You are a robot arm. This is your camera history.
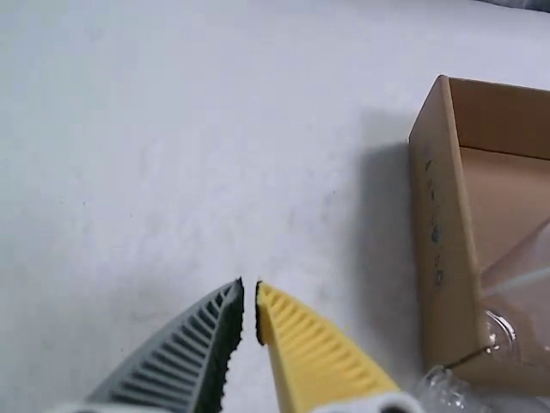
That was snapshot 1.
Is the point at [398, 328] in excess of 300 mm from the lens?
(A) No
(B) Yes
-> (A)
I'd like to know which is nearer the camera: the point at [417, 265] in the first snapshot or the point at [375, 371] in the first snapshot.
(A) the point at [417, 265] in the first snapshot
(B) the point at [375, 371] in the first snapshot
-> (B)
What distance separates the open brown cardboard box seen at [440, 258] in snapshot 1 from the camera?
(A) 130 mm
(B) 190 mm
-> (B)
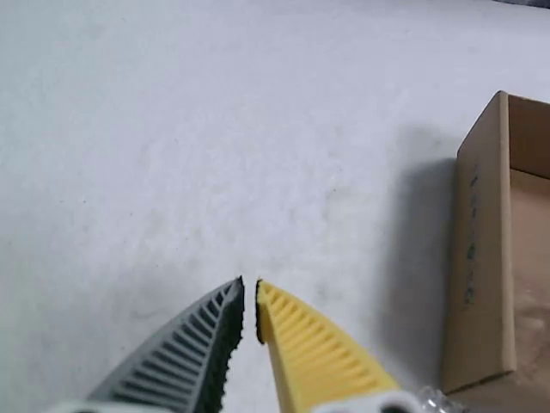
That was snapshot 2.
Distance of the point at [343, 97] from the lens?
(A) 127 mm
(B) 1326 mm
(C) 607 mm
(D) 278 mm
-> (D)
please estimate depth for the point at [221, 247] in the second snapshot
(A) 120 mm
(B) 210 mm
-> (B)
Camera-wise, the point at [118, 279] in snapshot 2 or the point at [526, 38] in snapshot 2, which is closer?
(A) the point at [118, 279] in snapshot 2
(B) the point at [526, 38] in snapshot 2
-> (A)
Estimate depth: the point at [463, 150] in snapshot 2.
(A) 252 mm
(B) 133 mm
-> (A)
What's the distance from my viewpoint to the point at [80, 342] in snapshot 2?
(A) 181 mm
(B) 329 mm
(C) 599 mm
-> (A)
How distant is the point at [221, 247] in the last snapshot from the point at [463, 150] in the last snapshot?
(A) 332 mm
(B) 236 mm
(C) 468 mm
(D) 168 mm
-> (D)
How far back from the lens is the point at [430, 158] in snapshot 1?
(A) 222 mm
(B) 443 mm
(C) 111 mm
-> (A)
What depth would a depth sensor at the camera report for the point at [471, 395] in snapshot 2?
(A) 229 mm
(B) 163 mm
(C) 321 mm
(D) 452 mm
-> (B)
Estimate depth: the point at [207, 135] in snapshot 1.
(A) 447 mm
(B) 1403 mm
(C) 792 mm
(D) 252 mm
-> (D)
